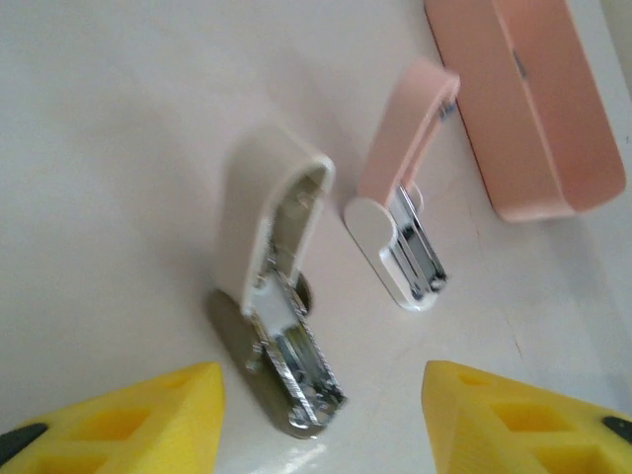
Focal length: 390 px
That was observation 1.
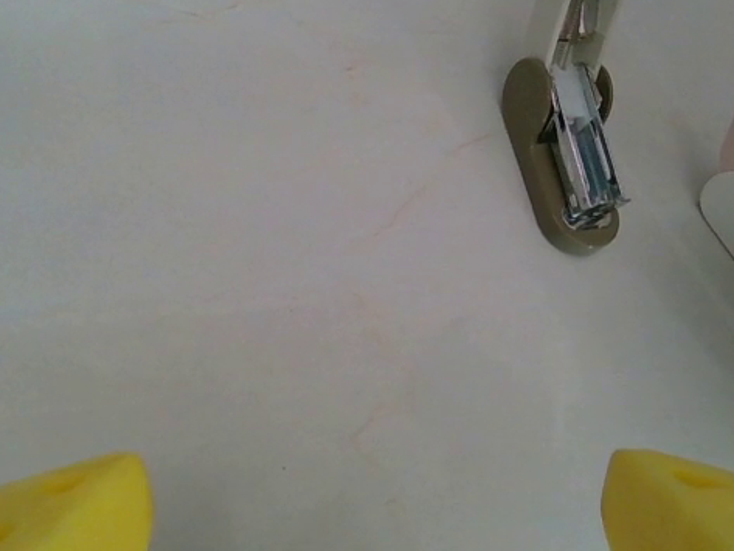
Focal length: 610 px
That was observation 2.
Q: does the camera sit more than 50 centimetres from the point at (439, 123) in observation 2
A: No.
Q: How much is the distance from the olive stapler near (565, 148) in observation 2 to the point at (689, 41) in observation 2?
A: 12.0 centimetres.
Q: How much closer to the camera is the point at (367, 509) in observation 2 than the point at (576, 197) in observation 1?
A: 14.5 centimetres.
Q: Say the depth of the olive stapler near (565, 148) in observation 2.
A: 19.4 centimetres.
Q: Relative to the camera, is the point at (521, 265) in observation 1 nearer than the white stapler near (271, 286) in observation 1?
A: No.
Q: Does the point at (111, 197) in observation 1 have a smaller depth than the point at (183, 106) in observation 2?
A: Yes.
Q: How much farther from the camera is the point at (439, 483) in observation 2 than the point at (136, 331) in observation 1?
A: 4.1 centimetres.
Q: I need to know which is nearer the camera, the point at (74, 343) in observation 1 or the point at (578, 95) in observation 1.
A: The point at (74, 343) in observation 1.
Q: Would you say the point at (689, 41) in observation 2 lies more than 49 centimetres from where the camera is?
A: No.
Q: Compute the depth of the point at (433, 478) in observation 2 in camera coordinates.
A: 16.1 centimetres.
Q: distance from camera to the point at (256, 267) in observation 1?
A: 10.1 centimetres.
